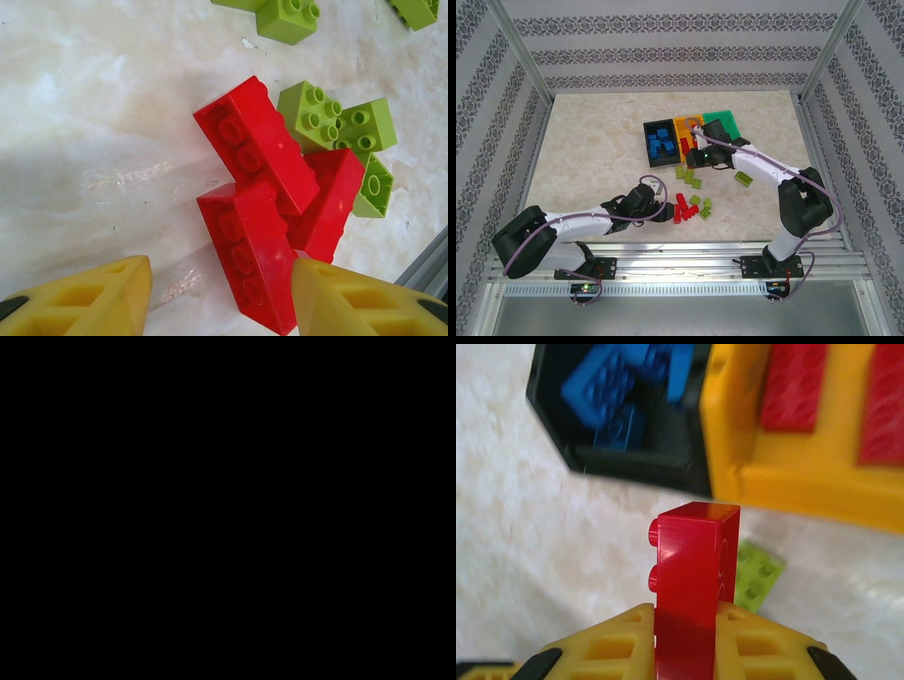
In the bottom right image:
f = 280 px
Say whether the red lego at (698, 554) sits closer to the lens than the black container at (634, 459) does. yes
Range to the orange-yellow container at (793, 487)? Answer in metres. Depth: 0.139 metres.
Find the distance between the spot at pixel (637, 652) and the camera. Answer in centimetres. Looks like 6.2 centimetres.
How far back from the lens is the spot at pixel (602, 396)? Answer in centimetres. Roughly 18.7 centimetres from the viewpoint.
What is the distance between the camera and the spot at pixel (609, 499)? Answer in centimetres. Roughly 23.8 centimetres from the viewpoint.
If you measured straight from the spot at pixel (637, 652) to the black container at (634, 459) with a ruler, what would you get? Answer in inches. About 5.3 inches.
